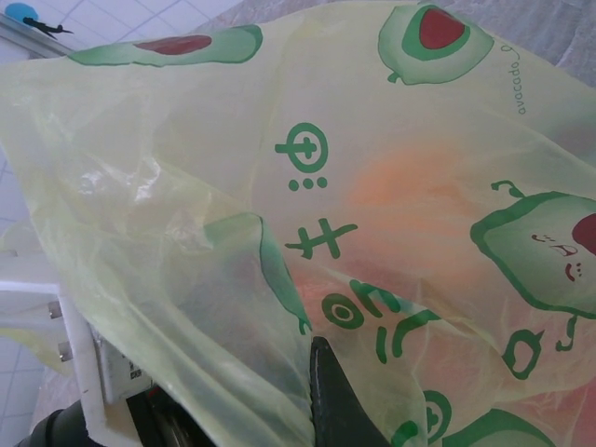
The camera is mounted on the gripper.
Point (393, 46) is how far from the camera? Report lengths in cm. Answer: Roughly 21.2 centimeters.
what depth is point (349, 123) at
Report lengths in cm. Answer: Point (349, 123) sits about 21.9 centimeters away.
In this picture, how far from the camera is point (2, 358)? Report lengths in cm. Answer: Around 64.5 centimeters.
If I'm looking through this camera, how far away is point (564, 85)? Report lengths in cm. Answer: Approximately 21.2 centimeters.
